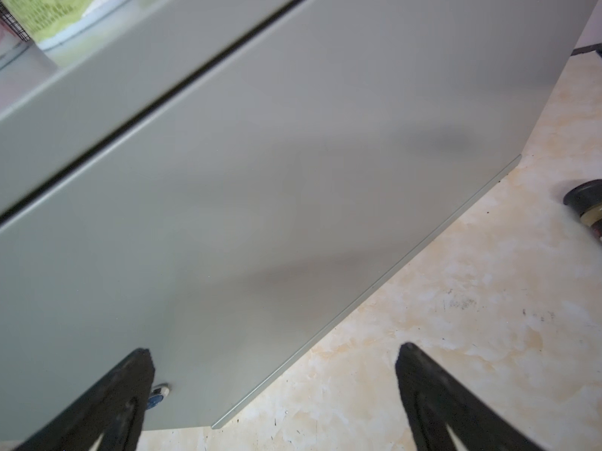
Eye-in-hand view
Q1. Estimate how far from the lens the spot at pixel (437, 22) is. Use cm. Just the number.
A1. 14.0

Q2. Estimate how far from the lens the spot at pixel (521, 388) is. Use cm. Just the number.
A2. 28.1

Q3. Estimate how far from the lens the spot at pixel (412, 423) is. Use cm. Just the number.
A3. 9.5

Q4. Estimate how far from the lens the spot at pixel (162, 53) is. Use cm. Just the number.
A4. 7.4

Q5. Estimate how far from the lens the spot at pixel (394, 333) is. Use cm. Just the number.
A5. 33.0

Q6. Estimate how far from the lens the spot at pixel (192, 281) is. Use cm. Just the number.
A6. 14.3

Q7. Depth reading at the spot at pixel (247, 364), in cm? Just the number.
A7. 26.2

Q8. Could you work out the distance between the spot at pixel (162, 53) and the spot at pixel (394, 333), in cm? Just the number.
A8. 34.6

